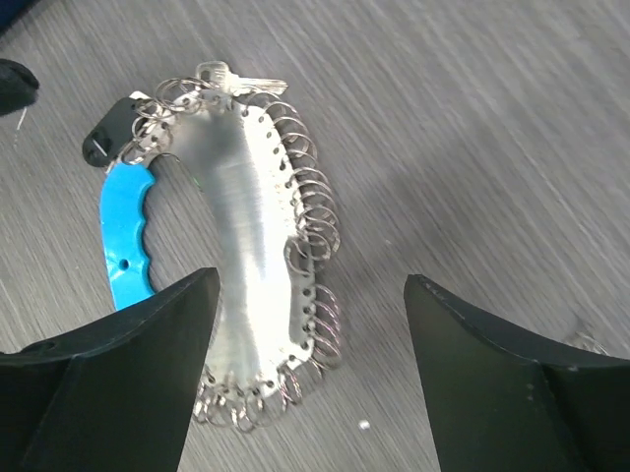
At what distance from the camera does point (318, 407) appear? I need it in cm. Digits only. 20.4
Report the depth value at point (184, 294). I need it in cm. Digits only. 11.7
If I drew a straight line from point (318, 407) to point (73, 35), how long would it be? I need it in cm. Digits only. 26.5
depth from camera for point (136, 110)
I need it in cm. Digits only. 21.4
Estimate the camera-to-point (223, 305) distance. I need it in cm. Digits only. 21.4
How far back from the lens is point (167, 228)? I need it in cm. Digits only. 22.2
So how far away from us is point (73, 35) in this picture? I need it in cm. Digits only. 23.6
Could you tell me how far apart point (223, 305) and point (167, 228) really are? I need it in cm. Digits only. 5.5
